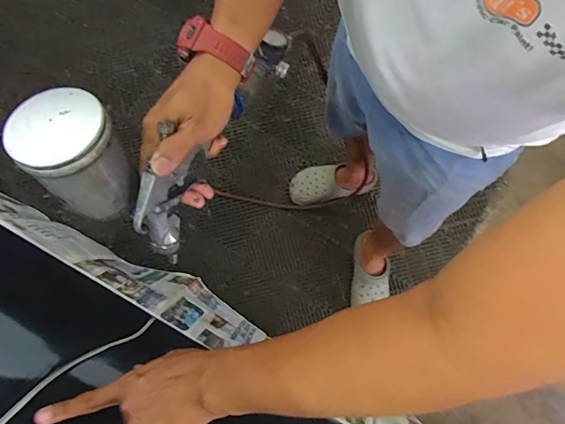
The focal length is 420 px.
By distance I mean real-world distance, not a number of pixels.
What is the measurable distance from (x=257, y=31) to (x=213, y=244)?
3.371 feet

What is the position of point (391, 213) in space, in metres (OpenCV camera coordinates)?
(0.230, 0.004, 0.899)

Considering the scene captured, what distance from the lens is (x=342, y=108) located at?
863 mm

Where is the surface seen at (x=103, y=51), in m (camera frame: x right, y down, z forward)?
(-0.647, -0.579, 1.508)

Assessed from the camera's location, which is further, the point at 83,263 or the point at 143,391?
the point at 83,263

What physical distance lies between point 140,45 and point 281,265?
3.132 feet

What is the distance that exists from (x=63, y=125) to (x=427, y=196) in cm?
57.2

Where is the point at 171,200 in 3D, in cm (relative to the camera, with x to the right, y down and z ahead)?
(-11.0, -1.2, 41.7)

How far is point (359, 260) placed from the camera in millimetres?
1277

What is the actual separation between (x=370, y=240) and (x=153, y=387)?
96.1 centimetres

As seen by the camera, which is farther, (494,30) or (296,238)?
(296,238)

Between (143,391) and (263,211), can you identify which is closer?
(143,391)

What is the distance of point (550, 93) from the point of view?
0.272 meters

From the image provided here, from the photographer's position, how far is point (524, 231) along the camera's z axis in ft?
0.732

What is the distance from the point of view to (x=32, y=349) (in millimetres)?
487

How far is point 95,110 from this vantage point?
33.3cm

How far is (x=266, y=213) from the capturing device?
4.659ft

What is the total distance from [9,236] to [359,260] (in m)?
0.949

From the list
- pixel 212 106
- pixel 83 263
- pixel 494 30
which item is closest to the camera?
pixel 494 30

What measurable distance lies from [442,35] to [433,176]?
364 millimetres

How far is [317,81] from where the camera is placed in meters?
1.473

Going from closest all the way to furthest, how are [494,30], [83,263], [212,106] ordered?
[494,30] < [212,106] < [83,263]

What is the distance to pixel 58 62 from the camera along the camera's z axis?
1.644 metres
